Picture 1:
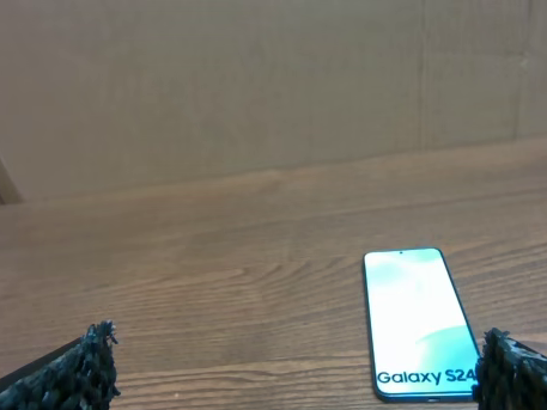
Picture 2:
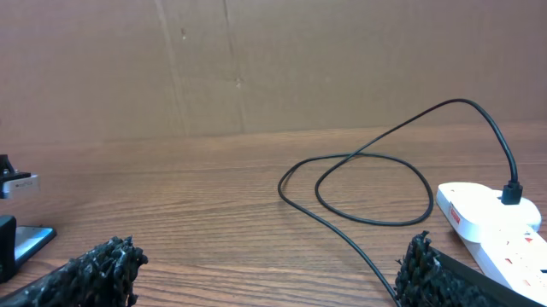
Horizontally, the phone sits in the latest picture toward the left.
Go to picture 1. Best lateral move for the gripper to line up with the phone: right.
